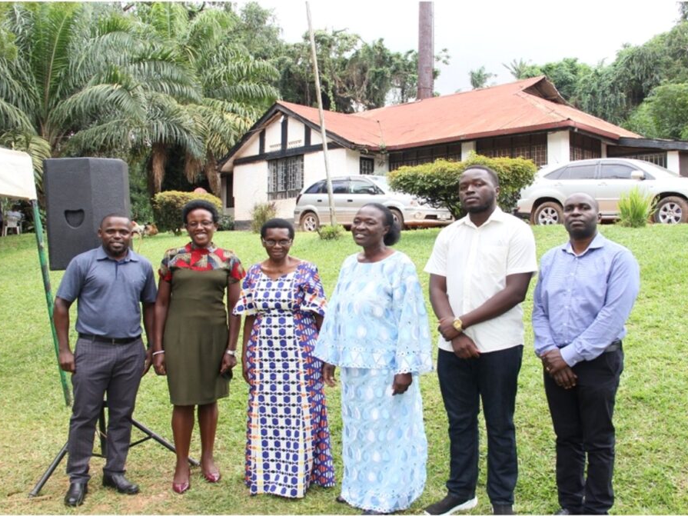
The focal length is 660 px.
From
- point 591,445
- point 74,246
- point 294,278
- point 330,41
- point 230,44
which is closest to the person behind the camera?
point 591,445

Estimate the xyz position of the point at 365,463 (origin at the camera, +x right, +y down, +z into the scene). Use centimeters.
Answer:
(12, 116, 374)

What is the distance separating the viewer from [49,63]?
18313mm

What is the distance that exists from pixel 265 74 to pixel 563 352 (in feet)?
71.8

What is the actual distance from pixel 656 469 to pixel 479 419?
1348mm

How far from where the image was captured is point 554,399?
3495mm

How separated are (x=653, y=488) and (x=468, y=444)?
48.3 inches

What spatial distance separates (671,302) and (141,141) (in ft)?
55.6

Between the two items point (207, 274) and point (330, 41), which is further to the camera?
point (330, 41)

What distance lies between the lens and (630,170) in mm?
11875

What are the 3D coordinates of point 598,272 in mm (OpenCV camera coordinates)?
(1304, 75, 3373)

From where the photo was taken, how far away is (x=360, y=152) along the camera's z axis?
19.7 metres

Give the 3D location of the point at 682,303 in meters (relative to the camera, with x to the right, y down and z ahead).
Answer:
(3.40, 0.46, 6.61)

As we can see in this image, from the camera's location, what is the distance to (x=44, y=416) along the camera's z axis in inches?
233

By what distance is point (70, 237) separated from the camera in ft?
15.8

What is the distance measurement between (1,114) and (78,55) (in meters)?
2.69

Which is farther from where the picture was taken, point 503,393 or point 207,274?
point 207,274

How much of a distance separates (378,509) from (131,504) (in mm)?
1537

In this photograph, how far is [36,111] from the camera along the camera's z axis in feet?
61.4

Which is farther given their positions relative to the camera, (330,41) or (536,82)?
(330,41)

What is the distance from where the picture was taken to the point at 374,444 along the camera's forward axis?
370 centimetres

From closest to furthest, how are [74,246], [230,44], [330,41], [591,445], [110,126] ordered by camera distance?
[591,445] → [74,246] → [110,126] → [230,44] → [330,41]

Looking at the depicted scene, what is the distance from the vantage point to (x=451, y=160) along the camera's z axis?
60.3 feet
